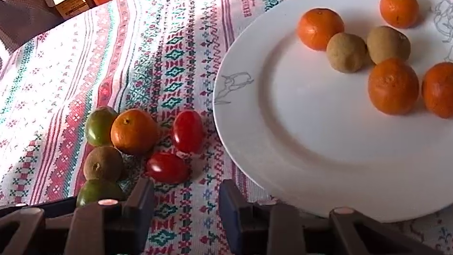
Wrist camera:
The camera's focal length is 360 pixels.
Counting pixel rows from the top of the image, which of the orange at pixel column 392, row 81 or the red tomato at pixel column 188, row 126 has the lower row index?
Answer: the orange
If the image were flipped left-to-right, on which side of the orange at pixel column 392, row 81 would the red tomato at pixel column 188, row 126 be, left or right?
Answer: right
